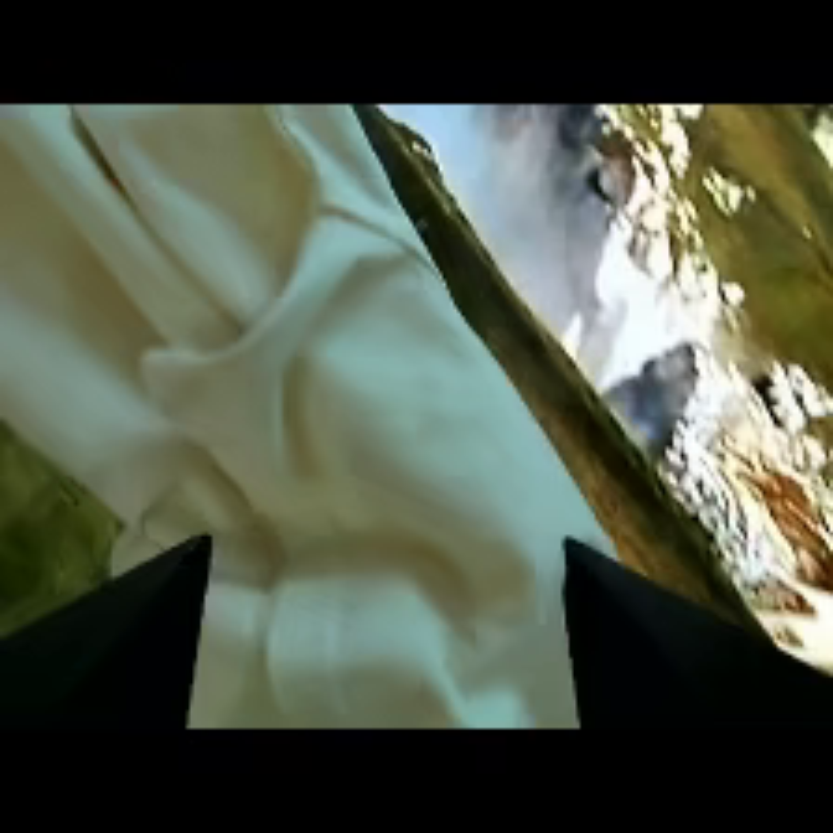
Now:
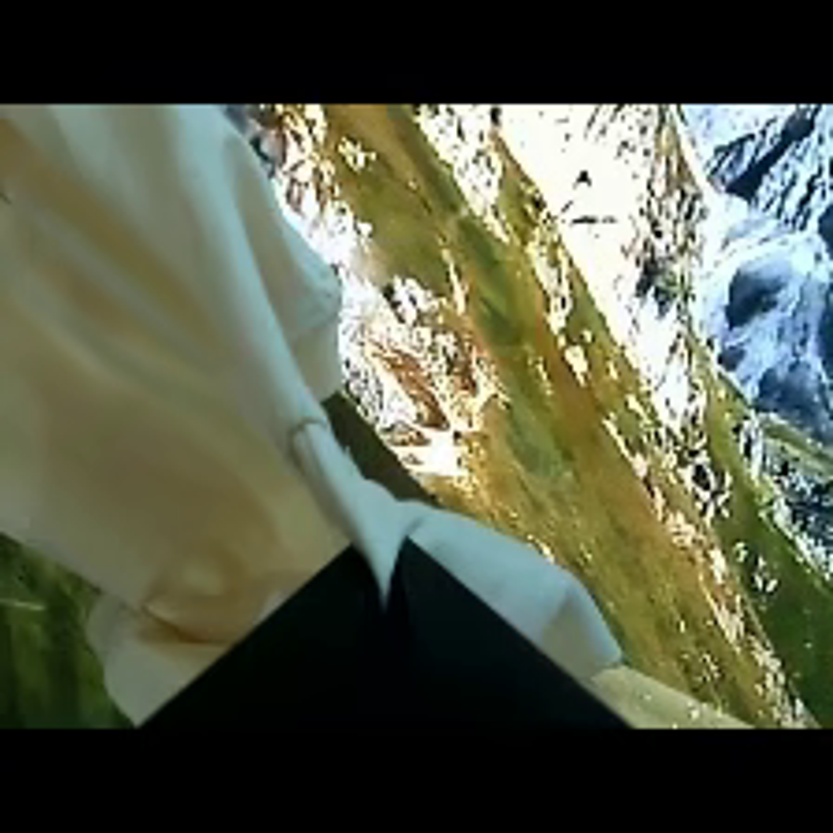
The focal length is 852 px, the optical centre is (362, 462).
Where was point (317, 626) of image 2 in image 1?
on the gripper
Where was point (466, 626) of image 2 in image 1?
on the gripper
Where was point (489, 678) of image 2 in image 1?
on the gripper
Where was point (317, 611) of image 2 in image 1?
on the gripper
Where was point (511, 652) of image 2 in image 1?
on the gripper
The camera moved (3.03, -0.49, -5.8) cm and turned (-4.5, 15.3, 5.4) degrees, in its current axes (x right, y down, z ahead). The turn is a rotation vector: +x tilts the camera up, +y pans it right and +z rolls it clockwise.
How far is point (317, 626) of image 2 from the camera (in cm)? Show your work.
Match in image 1: it moves with the camera, so can't triangulate
Depth: about 12.3 cm
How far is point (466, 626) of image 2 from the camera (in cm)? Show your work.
Match in image 1: it moves with the camera, so can't triangulate
Depth: about 12.4 cm
